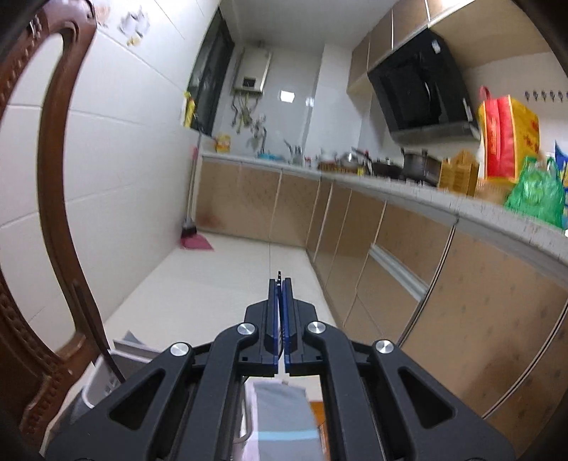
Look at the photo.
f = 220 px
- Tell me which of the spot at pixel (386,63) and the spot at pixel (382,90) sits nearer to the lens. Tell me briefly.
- The spot at pixel (386,63), by the look of it.
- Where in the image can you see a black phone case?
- The camera can't see the black phone case from here.
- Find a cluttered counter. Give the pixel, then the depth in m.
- (406,187), 0.67 m
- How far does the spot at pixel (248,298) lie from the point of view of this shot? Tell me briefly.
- 1.24 m.
